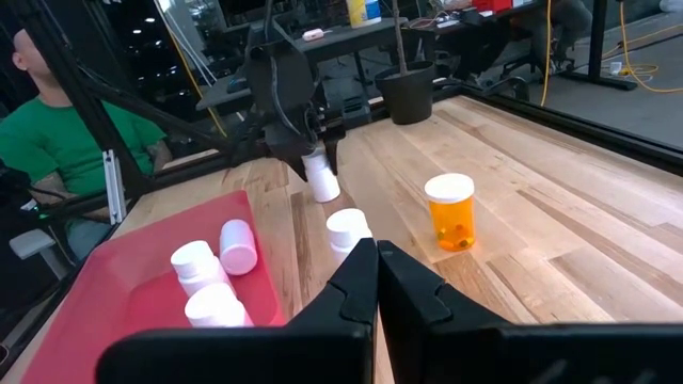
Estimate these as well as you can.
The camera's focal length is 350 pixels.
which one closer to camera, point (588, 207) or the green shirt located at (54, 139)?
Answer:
point (588, 207)
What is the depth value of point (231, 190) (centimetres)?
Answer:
approx. 62.9cm
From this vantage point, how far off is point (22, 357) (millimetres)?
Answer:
approx. 374mm
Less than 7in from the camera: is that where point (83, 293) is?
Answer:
nope
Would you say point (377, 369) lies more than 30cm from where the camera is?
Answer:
nope
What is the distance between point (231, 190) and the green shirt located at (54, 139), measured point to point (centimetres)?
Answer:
approx. 103.0cm
